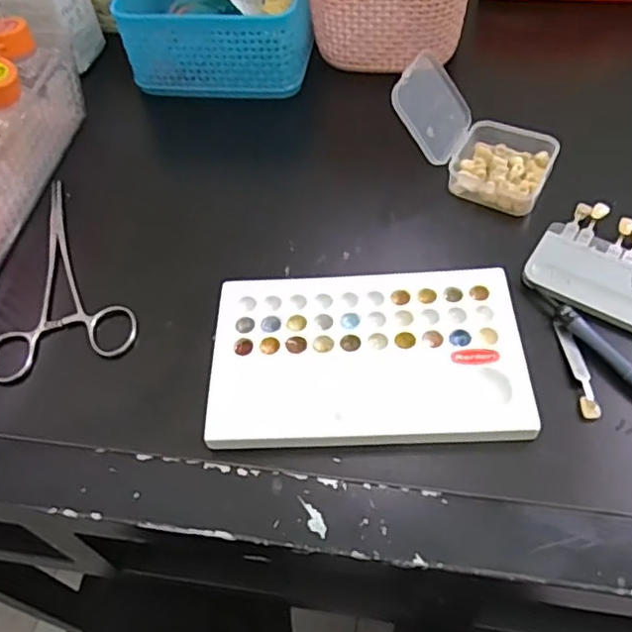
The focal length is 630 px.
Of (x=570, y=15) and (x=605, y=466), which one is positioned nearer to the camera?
(x=605, y=466)

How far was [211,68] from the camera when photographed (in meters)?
0.433

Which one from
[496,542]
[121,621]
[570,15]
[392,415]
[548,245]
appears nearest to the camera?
[496,542]

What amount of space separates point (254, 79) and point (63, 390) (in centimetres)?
24.7

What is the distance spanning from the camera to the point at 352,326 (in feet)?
1.065

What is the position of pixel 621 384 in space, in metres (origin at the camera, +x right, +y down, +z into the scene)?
(0.145, 0.033, 0.302)

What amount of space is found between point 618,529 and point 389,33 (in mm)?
329

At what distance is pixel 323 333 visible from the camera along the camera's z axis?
0.323m

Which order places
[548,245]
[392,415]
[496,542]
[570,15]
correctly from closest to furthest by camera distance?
[496,542] → [392,415] → [548,245] → [570,15]

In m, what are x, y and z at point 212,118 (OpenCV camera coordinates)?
(-0.083, -0.159, 0.499)

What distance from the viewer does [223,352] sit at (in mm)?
320

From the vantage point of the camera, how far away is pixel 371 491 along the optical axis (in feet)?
0.926

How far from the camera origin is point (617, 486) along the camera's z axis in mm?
281

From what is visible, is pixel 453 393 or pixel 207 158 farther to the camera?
pixel 207 158

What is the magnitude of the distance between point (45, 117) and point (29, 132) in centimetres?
2.6

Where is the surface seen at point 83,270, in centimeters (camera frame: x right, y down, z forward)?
(-19.9, -3.9, 53.2)

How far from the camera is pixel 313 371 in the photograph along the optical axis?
0.311 metres

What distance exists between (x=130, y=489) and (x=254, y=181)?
12.80 inches

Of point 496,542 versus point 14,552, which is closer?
point 496,542

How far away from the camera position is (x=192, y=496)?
28.6 centimetres

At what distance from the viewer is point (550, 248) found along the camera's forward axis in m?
0.347

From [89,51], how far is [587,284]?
401 mm

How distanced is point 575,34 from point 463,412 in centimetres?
38.3
